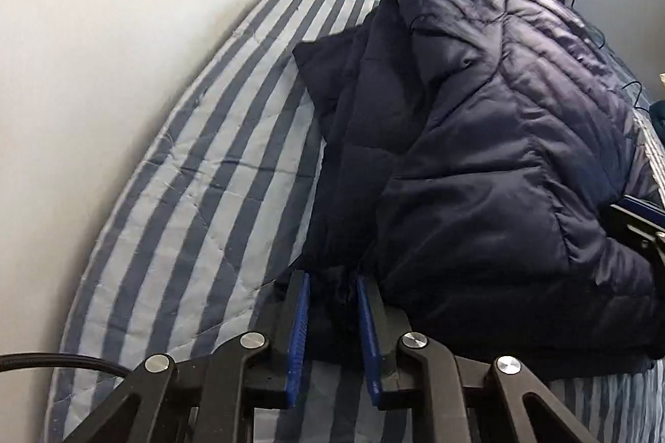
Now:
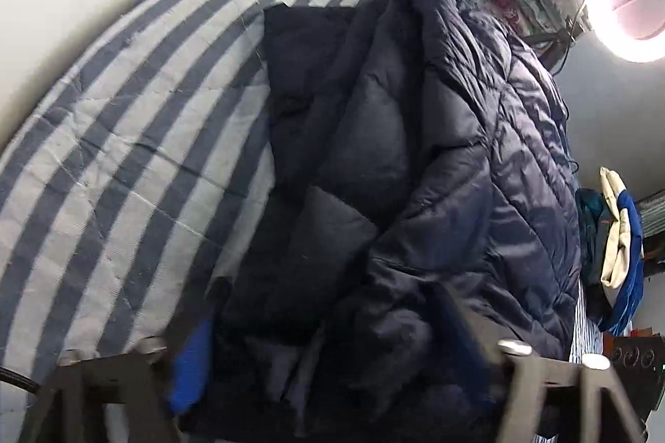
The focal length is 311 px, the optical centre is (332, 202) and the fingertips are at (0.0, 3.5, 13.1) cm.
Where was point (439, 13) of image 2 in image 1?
out of view
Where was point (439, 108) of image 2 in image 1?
[428, 53]
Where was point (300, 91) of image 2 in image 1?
[330, 92]
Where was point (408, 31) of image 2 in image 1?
[395, 14]
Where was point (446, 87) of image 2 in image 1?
[430, 37]
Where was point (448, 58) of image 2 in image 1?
[424, 16]
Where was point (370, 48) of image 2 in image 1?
[367, 40]
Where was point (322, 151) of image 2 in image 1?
[346, 121]
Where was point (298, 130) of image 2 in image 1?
[334, 116]
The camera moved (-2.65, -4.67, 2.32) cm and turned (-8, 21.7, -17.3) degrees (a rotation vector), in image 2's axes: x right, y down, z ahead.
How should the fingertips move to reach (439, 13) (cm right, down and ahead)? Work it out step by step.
Match in image 1: out of view, so can't triangulate
Depth by eye ≈ 16.2 cm
Right of the camera ≈ 6.8 cm
Down from the camera ≈ -12.0 cm
From the fingertips = (right, down, depth) - fingertips = (6.8, -12.0, 16.2) - (0.0, 3.5, 13.1) = (6.8, -15.5, 3.1) cm
If I closed now, would that point be between the fingertips? no
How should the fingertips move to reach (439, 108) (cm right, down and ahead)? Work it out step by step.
Match in image 1: (428, 53)
Lens distortion: too large to triangulate
Depth by eye ≈ 13.8 cm
Right of the camera ≈ 5.1 cm
Down from the camera ≈ -4.5 cm
From the fingertips = (right, down, depth) - fingertips = (5.1, -4.5, 13.8) - (0.0, 3.5, 13.1) = (5.1, -8.0, 0.7) cm
If I closed now, would that point be between the fingertips? no
